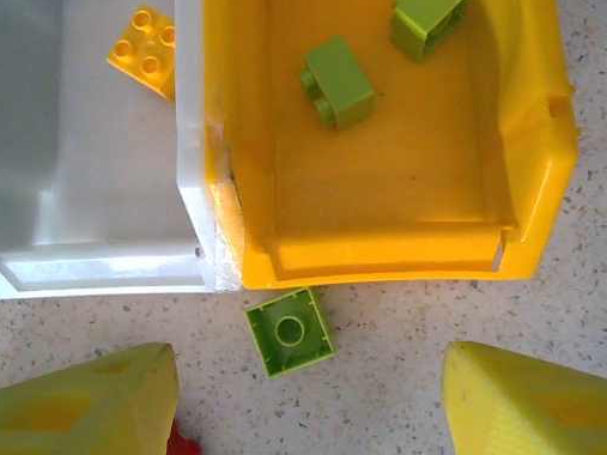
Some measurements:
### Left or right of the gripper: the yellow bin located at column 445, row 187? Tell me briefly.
My answer: right.

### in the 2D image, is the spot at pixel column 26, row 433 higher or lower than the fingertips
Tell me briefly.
In the 2D image, the spot at pixel column 26, row 433 appears lower than the fingertips.

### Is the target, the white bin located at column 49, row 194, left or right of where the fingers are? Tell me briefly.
Looks like left.

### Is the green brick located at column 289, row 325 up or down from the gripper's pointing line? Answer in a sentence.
It's down in the gripper's frame.

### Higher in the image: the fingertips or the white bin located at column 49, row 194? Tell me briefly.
In the image, the white bin located at column 49, row 194 appears higher than the fingertips.

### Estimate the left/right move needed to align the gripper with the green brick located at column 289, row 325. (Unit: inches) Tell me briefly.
Something like 0.3 inches left.

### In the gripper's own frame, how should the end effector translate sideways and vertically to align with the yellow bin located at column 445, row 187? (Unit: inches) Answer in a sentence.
You'd move 2.6 inches right and 1.0 inches down.

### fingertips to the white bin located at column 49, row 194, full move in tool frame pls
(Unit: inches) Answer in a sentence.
The gripper should go 5.3 inches left, 1.5 inches down and 5.9 inches forward.

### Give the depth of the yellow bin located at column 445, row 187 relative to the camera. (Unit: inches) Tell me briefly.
About 8.8 inches from the camera.

